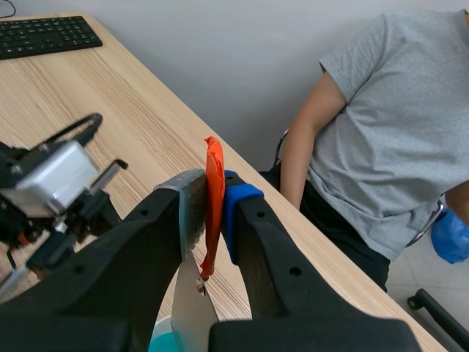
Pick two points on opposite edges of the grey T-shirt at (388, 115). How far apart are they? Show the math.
True size ≈ 60.3 cm
Edge pixels: (388, 15), (388, 257)
Size in the image = 257 - 15 = 242 px
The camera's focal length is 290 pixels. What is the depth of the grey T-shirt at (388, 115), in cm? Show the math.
Depth = focal length × true size / size in the image = 290 × 60.3 / 242 = 72.3 cm
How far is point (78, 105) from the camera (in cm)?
55.8
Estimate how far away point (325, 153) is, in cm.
76.7
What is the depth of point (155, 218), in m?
0.09
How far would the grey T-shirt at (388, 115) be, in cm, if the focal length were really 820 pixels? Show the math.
Depth = focal length × true size / size in the image = 820 × 60.3 / 242 = 204.3 cm
